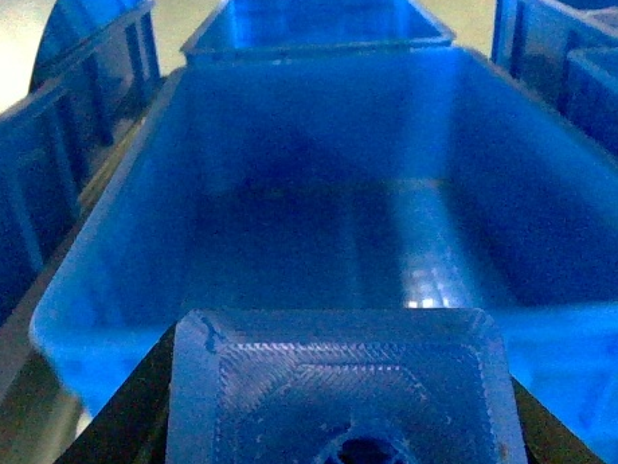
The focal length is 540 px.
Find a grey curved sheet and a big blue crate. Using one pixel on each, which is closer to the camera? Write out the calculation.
Grey curved sheet: pixel (7, 28), depth ≈ 53.1 cm
Big blue crate: pixel (243, 319), depth ≈ 6.9 cm
Depths: 6.9 < 53.1
Closer to the camera: big blue crate
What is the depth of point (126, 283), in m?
0.34
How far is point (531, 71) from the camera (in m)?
0.82
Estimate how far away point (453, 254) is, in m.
0.52
